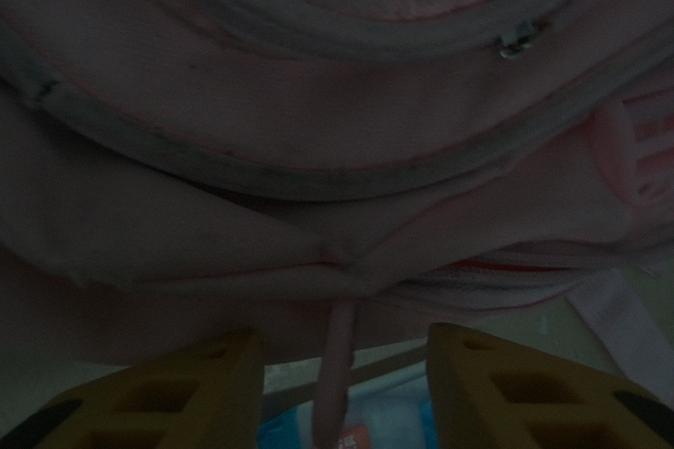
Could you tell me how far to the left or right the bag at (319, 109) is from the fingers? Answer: Left: 0.4 centimetres
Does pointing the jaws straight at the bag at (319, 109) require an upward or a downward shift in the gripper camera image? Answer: Up
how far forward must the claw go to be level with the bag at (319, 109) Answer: Roughly 0.5 centimetres
